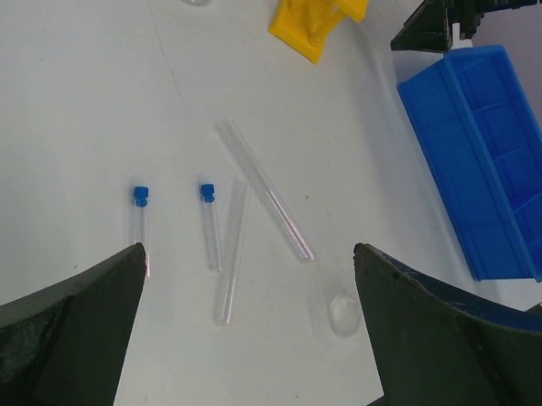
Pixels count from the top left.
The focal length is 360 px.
With respect to the gripper tips, the lateral displacement of the yellow holed tube rack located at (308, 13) is 76 mm right.
The approach depth from the fingertips to the yellow holed tube rack is about 402 mm.
